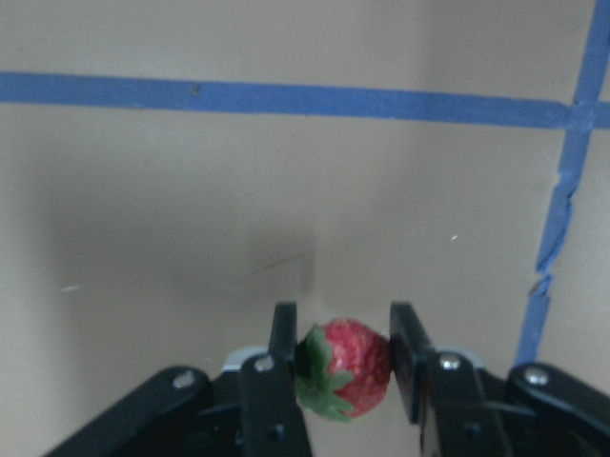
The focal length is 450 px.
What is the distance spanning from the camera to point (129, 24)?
0.468 feet

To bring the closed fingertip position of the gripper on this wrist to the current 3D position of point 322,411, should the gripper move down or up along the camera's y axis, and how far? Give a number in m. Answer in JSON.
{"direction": "down", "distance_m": 0.021}

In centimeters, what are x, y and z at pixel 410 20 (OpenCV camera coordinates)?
(3.2, -6.9, 14.8)

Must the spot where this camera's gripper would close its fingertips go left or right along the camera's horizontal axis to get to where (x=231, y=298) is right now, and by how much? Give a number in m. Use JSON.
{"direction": "left", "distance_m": 0.044}

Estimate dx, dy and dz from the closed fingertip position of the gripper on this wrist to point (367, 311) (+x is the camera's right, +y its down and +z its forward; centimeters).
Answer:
(1.1, -0.4, 2.2)

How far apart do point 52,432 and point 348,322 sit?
0.464 ft

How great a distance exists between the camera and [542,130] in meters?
0.162

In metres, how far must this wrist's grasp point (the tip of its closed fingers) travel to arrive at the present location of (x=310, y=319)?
0.025

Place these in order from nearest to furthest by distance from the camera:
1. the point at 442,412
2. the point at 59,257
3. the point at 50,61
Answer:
the point at 442,412 < the point at 50,61 < the point at 59,257

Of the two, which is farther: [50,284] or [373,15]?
[50,284]

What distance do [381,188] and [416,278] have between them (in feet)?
0.131

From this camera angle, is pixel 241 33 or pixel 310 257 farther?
pixel 310 257

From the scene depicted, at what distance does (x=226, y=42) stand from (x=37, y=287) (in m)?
0.115

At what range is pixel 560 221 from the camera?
174 millimetres

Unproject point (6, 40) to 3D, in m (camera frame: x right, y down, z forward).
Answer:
(-0.098, -0.060, 0.142)

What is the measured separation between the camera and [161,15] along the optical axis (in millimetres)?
143

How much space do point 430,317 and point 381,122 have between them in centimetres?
8.2

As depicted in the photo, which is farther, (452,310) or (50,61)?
(452,310)

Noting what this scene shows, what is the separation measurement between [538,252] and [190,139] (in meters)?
0.141

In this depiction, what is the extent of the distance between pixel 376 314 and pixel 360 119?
0.078m

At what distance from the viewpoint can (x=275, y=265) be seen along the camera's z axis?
0.565ft

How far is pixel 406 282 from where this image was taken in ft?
0.583

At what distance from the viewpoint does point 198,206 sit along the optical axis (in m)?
0.163

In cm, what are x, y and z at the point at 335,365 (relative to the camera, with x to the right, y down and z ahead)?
(0.7, 4.3, 13.7)

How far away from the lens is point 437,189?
0.547 ft

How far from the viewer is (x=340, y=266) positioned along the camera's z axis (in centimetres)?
17.4

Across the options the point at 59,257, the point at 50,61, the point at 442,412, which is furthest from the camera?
the point at 59,257
